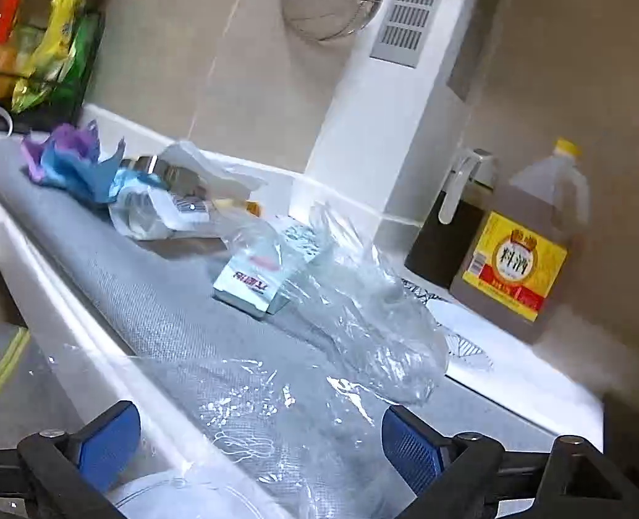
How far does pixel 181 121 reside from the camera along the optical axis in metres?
0.531

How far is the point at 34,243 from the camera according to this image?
26.6cm

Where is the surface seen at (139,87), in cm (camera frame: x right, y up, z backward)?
(-24.5, 24.9, -58.9)

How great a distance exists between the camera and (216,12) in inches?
19.65

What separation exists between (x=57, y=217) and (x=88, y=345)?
10.6 cm

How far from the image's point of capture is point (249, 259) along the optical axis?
30.3cm

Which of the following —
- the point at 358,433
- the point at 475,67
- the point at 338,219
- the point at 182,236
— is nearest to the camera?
the point at 358,433

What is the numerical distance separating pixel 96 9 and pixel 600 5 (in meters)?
0.821

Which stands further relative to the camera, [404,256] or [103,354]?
[404,256]

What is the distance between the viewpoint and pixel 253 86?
1.828 feet

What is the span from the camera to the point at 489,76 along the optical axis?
2.212 feet

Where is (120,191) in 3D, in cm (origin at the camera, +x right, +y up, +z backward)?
(-14.8, 5.4, -32.4)

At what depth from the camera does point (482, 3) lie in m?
0.591

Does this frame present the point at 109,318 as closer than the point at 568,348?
Yes

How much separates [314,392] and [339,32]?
1.743 ft

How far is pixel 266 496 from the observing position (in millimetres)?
136

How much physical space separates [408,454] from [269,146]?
55.6cm

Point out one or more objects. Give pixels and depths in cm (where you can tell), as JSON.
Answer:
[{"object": "cooking wine jug", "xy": [523, 254], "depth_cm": 53.8}, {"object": "grey mat", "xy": [167, 309], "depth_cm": 21.4}, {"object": "clear zip bag", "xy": [254, 414]}]
